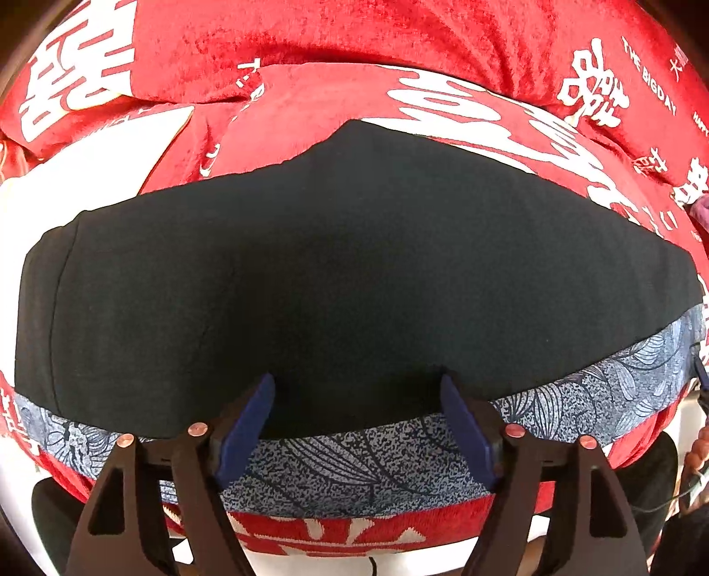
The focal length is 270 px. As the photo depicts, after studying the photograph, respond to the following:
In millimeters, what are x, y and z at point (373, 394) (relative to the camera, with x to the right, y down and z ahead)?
(7, 39, 112)

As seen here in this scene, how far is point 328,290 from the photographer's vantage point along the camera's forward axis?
0.12 meters

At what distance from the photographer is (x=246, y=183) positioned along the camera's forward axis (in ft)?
0.46

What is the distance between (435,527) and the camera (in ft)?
0.39

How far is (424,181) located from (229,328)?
0.13 m

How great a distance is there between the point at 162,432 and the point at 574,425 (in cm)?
22.0

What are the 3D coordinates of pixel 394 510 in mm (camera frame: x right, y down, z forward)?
(17, 95, 98)

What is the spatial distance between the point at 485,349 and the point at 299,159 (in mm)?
148

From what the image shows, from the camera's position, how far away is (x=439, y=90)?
0.26 m

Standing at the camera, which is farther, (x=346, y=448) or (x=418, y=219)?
(x=418, y=219)

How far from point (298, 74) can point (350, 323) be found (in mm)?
332

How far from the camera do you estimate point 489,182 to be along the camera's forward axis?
0.469 ft

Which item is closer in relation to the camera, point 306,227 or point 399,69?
point 306,227

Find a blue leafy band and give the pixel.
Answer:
(576, 398)

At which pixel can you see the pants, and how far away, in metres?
(354, 283), 0.123 metres

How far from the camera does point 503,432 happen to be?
0.07 meters

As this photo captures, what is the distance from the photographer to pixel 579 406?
11.1 cm

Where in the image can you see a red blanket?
[309, 44]

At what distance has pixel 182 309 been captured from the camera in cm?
11.4

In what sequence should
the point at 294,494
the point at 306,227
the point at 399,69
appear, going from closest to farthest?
the point at 294,494 → the point at 306,227 → the point at 399,69
